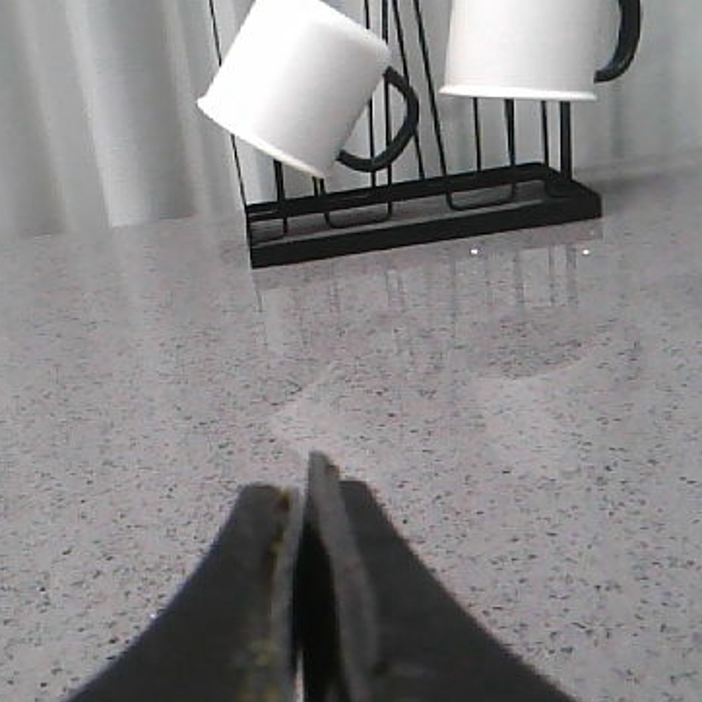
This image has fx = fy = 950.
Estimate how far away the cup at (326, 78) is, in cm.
52.7
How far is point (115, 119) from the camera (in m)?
0.757
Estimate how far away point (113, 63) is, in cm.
74.3
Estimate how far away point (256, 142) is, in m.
0.548
